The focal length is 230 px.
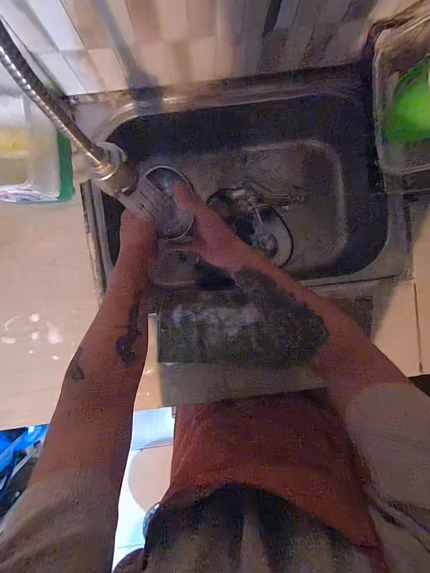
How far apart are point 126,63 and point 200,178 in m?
0.232

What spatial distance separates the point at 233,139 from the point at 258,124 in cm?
5.8

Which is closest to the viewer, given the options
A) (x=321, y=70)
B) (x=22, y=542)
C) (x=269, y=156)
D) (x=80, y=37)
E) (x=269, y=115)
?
(x=22, y=542)

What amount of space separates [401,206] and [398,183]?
41 mm

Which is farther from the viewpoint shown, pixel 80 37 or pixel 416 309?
pixel 416 309

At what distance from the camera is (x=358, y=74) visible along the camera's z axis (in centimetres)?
40.0

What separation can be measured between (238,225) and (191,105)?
26.0cm

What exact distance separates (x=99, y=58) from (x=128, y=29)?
6.4cm

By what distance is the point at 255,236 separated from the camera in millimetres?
575

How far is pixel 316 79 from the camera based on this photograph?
42.7 centimetres

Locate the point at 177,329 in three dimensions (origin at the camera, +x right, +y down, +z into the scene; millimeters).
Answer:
(-73, 83, 449)

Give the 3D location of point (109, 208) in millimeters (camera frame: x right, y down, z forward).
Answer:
(-202, -151, 451)

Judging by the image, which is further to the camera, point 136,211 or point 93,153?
point 136,211

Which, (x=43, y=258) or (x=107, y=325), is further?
(x=43, y=258)

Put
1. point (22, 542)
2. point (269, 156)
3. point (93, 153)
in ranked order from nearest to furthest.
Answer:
point (22, 542) → point (93, 153) → point (269, 156)

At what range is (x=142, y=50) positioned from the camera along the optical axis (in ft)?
1.166

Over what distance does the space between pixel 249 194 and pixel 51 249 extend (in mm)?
447

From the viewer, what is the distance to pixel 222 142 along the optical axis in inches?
20.36

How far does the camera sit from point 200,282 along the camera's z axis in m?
0.448

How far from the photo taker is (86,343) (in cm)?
30.7

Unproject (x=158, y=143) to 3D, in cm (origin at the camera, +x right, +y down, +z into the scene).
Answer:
(-11.6, -29.6, 48.5)

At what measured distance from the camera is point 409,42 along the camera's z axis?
13.83 inches

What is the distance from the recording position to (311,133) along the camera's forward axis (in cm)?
48.7
